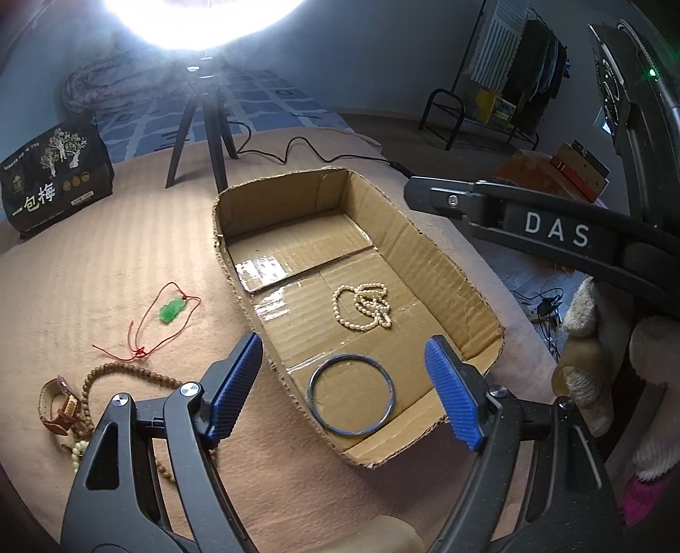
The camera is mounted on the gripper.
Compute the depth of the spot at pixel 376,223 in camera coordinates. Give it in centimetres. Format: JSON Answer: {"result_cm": 29.3}
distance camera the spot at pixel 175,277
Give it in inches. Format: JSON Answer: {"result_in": 9.2}
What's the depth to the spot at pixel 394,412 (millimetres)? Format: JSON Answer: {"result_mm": 190}
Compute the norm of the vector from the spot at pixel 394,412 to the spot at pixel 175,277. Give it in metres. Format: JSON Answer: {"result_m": 0.245}
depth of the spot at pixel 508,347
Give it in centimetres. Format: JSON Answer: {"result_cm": 25.6}
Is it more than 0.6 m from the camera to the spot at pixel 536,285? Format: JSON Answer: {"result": true}
